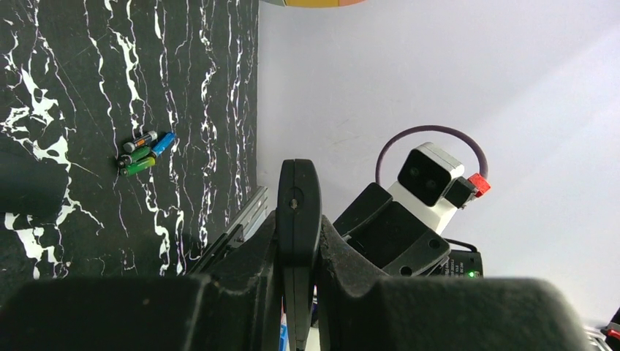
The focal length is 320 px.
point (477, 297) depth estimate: 3.3 cm
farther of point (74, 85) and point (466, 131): point (466, 131)
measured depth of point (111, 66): 28.2 cm
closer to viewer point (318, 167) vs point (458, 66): point (458, 66)
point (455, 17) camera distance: 62.8 cm
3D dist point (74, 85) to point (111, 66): 4.4 cm
